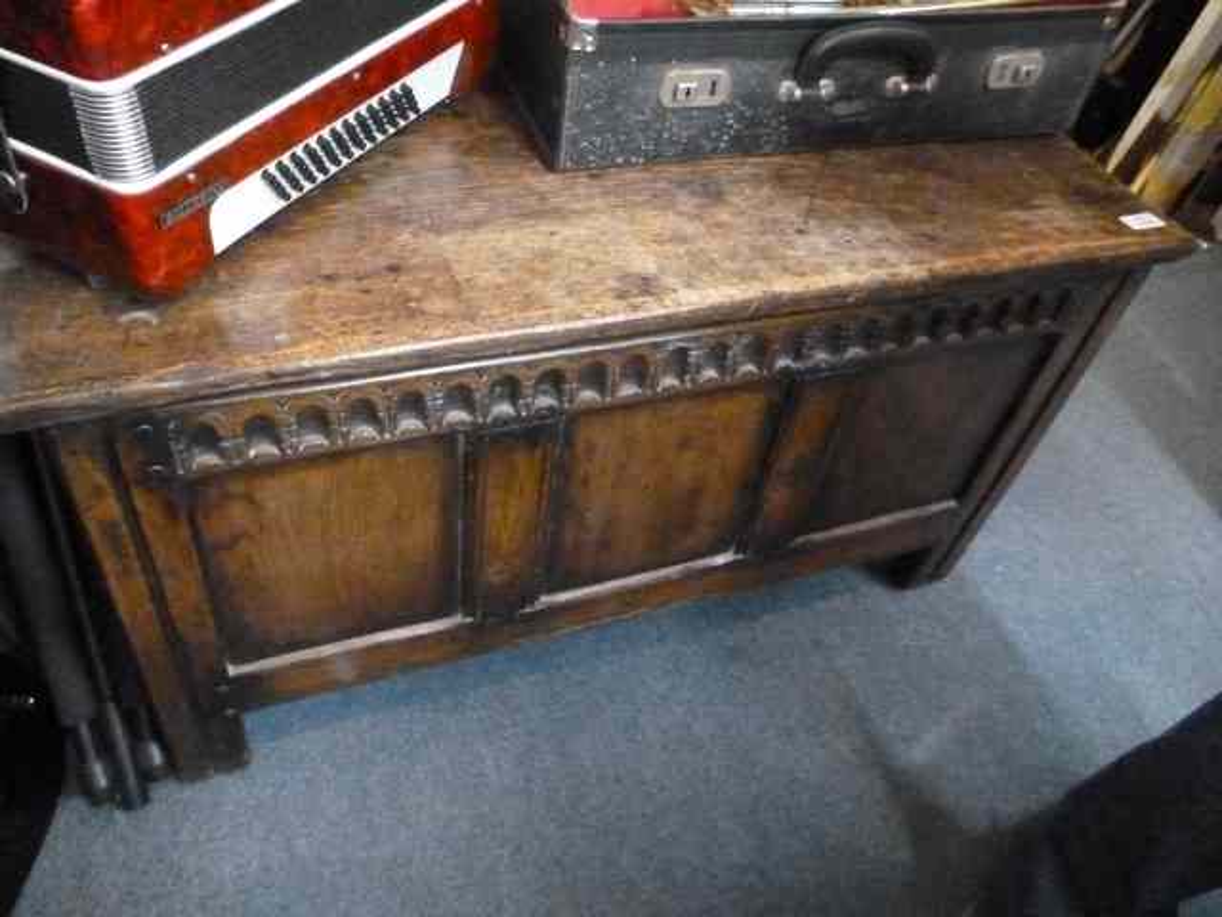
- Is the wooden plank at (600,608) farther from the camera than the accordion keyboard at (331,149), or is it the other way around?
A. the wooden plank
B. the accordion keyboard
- A
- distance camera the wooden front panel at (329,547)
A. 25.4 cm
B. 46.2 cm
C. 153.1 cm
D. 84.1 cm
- C
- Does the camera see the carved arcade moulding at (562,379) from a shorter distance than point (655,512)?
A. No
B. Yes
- B
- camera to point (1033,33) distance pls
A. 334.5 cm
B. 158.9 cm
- B
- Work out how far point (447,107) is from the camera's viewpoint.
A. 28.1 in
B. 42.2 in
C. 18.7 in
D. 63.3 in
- D
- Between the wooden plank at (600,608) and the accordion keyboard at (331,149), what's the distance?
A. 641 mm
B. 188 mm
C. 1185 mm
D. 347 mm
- A
